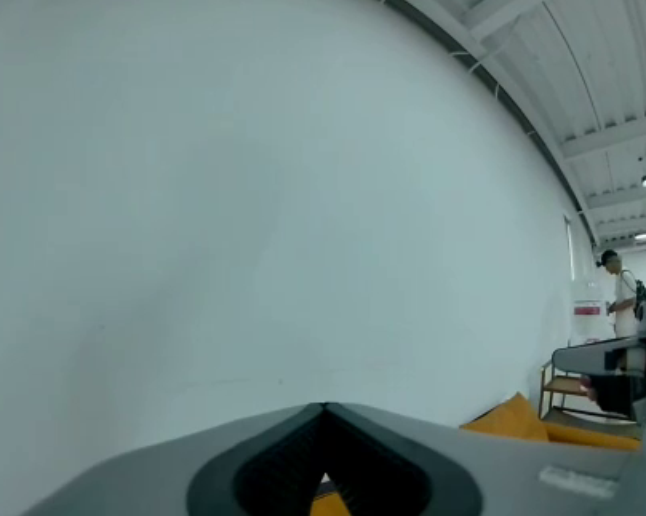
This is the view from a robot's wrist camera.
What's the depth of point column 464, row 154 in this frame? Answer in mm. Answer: 972 millimetres
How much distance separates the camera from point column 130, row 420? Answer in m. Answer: 0.294 metres
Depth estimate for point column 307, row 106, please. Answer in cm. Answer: 60.3 centimetres
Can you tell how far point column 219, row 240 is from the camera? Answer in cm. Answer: 44.0 centimetres
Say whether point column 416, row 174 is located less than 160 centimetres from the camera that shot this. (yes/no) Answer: Yes
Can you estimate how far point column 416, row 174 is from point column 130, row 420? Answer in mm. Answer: 976 millimetres
